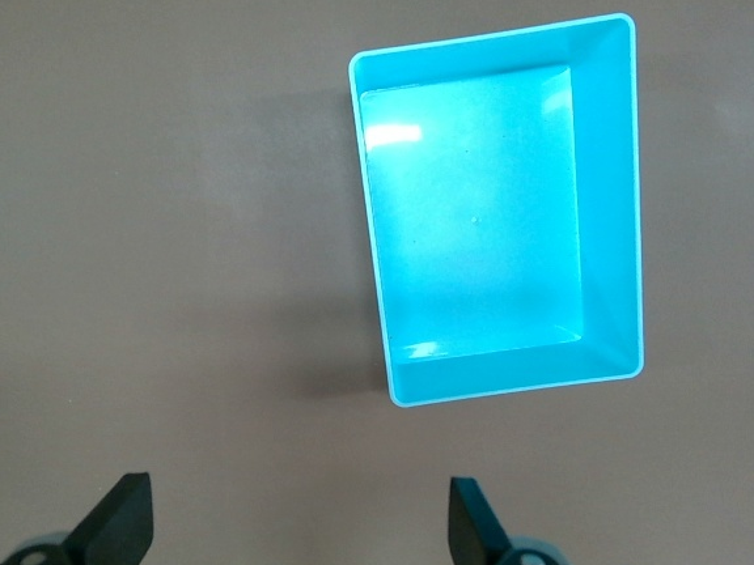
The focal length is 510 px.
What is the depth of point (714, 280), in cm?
55.5
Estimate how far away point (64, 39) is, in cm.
51.7
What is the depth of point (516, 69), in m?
0.511
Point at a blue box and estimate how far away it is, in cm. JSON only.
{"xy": [499, 136], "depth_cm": 53.0}
